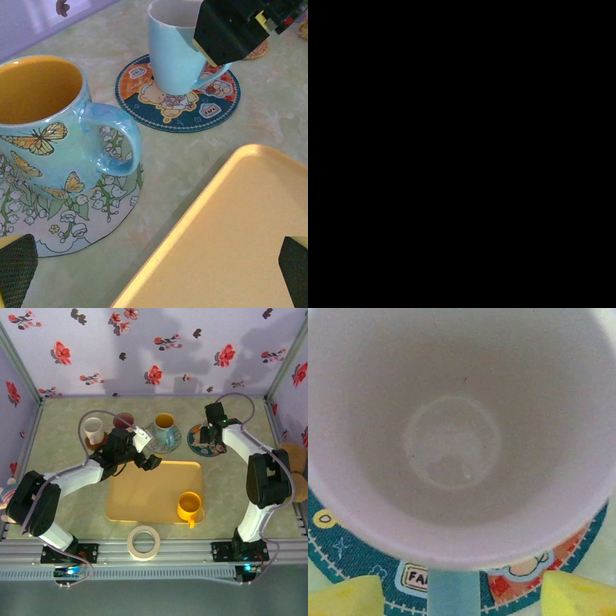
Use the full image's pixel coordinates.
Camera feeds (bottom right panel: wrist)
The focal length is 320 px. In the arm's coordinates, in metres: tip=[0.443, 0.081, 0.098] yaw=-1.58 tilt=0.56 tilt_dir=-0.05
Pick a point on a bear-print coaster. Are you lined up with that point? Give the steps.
Bear-print coaster: at (329, 549)
Where the gripper would land: (462, 588)
Offset right in the picture ~ -0.068 m
Offset up in the picture ~ 0.001 m
Picture right, in the arm's axes = (cos(yaw), sin(yaw)) = (cos(-1.58), sin(-1.58)) = (-0.009, -1.000)
Picture up, in the arm's axes = (-sin(yaw), cos(yaw)) = (1.000, -0.009)
Move = offset right * picture right + offset up * picture up = -0.068 * (-0.009, -1.000) + 0.001 * (1.000, -0.009) = (0.002, 0.068) m
Target = tip + move = (0.443, 0.081) + (0.002, 0.068) = (0.445, 0.149) m
Distance to move = sqrt(0.002**2 + 0.068**2) = 0.068 m
Lined up (within 0.02 m)? 0.068 >= 0.02, so no
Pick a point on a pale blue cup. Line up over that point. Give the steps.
Pale blue cup: at (454, 428)
Where the gripper would land: (462, 588)
Offset right in the picture ~ -0.001 m
Offset up in the picture ~ 0.062 m
Picture right, in the arm's axes = (cos(yaw), sin(yaw)) = (cos(-1.58), sin(-1.58)) = (-0.009, -1.000)
Picture up, in the arm's axes = (-sin(yaw), cos(yaw)) = (1.000, -0.009)
Move = offset right * picture right + offset up * picture up = -0.001 * (-0.009, -1.000) + 0.062 * (1.000, -0.009) = (0.062, 0.000) m
Target = tip + move = (0.443, 0.081) + (0.062, 0.000) = (0.505, 0.081) m
Distance to move = sqrt(0.062**2 + 0.000**2) = 0.062 m
Lined up to begin with (within 0.02 m)? 0.062 >= 0.02, so no
